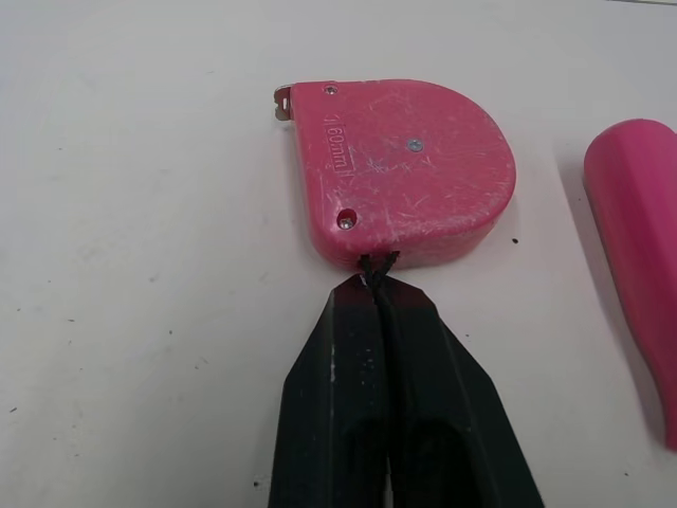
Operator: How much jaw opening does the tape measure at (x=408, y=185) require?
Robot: 5.4 cm.
